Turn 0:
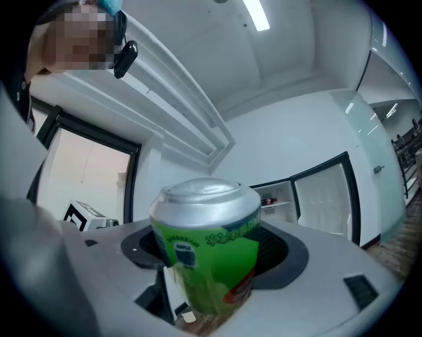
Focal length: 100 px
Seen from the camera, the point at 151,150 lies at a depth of 78.3 centimeters.
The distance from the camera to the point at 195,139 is 135.8 centimeters.
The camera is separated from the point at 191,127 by 138.9 centimeters.
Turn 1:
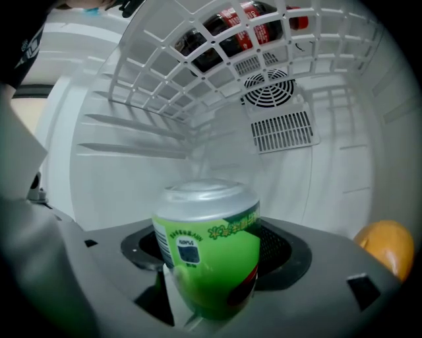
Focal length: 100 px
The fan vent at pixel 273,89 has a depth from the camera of 10.7 centimeters.
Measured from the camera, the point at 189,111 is 17.2 centimeters away.
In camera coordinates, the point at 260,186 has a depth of 14.0 centimeters.
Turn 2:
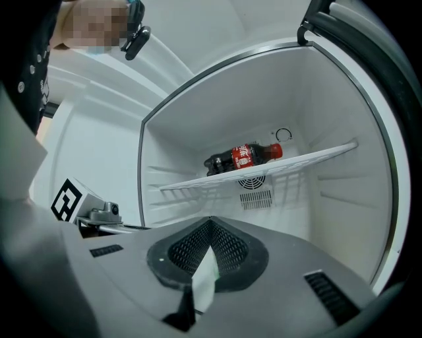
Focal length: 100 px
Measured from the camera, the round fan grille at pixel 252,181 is 26.1 centimeters away.
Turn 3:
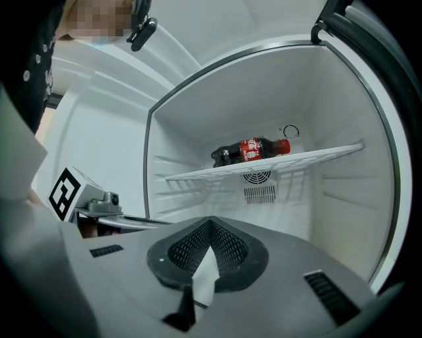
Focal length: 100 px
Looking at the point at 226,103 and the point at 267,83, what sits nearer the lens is the point at 267,83.
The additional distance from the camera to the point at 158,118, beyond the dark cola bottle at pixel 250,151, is 4.0 centimeters.
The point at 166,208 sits 20.1 centimeters from the camera.
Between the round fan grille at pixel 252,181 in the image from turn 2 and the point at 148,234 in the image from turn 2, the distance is 25.8 centimeters.
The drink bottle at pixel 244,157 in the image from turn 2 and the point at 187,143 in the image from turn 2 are 20.8 centimeters apart.
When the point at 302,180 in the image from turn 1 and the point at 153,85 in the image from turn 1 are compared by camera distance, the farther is the point at 153,85 in the image from turn 1.
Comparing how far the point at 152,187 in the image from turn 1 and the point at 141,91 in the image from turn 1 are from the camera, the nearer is the point at 141,91 in the image from turn 1.
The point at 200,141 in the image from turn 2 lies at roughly 31.5 centimeters from the camera.
